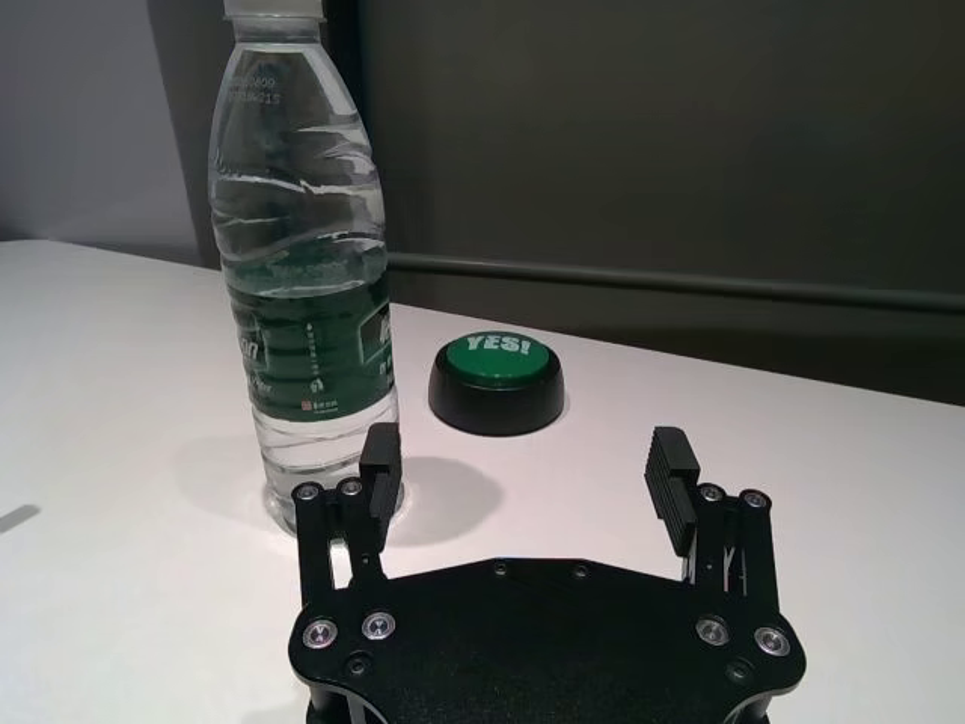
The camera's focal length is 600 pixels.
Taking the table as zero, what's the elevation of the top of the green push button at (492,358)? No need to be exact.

4 cm.

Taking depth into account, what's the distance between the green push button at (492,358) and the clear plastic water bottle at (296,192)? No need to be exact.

18 cm.

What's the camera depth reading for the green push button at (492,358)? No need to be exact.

36 cm.

